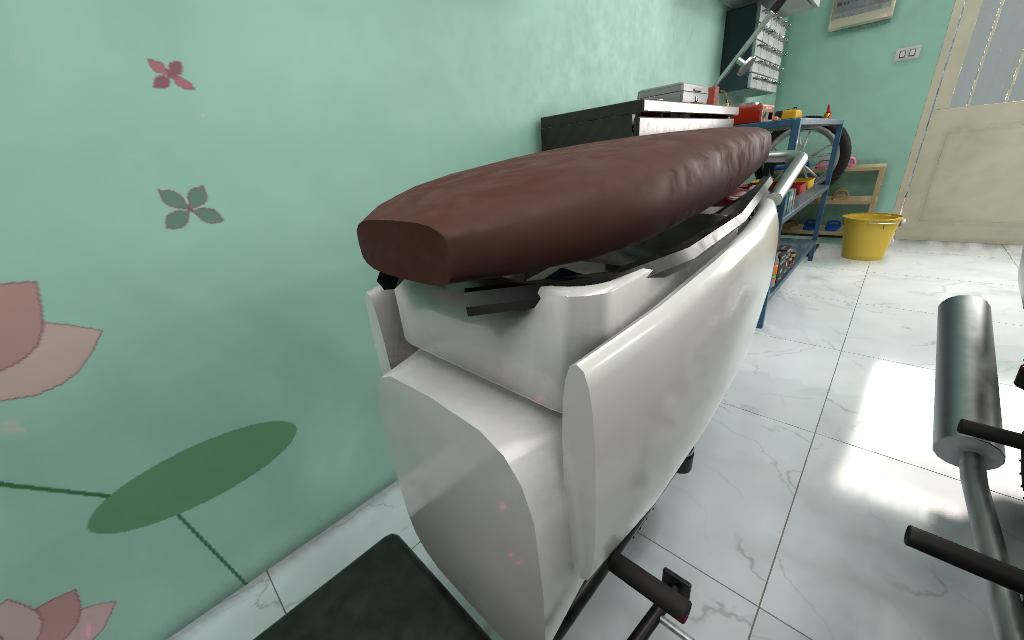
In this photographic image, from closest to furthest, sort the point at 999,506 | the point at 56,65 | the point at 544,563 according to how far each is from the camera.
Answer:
the point at 544,563 < the point at 56,65 < the point at 999,506

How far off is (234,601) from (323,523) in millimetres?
199

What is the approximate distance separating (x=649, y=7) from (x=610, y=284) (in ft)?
5.662

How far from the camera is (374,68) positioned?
780mm

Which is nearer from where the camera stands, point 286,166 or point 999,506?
point 286,166

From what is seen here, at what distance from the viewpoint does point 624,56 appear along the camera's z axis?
1401mm

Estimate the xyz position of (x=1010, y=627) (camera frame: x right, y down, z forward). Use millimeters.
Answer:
(618, 381, 467)

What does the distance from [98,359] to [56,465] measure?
16.9 centimetres

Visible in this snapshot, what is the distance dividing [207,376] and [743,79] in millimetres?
2603

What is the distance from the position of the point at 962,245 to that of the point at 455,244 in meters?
3.845

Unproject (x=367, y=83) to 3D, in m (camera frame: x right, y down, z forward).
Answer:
(-0.297, -0.487, 0.776)

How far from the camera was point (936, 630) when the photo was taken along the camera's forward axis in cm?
63.5

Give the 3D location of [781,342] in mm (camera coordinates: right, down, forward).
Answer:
(1115, 93, 1561)

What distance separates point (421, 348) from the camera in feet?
1.468

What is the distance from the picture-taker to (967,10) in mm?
2238

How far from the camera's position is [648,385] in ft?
0.953

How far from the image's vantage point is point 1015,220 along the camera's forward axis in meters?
2.371

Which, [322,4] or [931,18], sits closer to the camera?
[322,4]

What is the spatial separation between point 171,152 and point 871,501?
1540mm

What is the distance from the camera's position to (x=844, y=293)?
1968mm

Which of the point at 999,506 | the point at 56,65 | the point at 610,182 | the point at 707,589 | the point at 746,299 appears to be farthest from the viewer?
the point at 999,506

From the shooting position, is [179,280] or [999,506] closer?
[179,280]

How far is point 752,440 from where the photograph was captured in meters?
1.070
